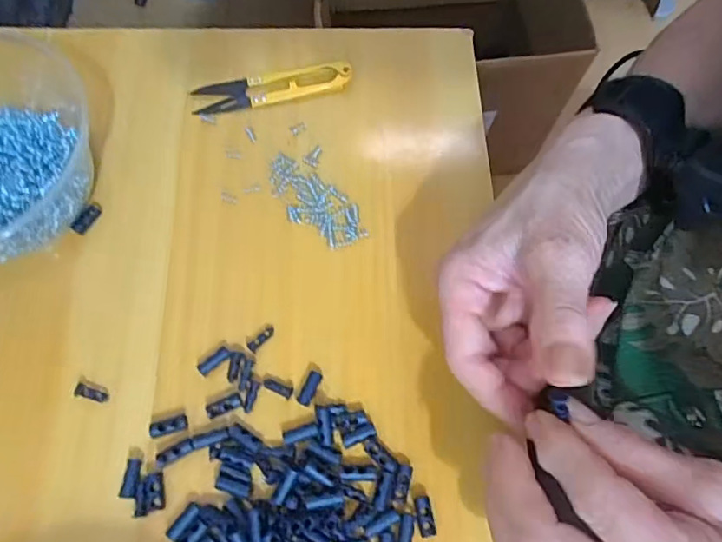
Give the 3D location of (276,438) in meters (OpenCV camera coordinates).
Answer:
(-0.044, 0.087, 0.275)

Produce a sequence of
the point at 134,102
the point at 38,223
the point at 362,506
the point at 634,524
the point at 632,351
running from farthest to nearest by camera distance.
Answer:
the point at 134,102 → the point at 632,351 → the point at 38,223 → the point at 362,506 → the point at 634,524

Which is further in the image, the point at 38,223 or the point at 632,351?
the point at 632,351

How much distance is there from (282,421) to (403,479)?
6.9cm

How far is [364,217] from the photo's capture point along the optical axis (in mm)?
323

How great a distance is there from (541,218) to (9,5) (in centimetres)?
122.6

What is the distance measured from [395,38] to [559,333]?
0.865ft

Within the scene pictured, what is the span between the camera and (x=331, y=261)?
1.030 ft

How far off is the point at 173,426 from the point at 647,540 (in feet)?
0.705

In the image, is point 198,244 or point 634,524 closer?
point 634,524

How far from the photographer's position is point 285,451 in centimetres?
27.0

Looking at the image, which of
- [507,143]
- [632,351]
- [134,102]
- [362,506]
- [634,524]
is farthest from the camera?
[507,143]

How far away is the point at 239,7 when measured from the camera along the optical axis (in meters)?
1.144

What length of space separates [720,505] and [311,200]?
0.805ft

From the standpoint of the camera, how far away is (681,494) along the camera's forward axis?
0.622ft

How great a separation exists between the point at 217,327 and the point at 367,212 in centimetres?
11.3

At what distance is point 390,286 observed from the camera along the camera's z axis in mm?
309

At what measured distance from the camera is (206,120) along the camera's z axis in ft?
1.142

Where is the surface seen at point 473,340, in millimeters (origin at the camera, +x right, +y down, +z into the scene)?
(52, 32, 244)

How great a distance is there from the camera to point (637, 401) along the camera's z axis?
0.322 metres

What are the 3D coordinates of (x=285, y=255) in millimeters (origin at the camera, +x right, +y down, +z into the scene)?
(-45, -9, 316)

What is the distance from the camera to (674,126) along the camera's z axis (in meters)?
0.266

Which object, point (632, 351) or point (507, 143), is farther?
point (507, 143)
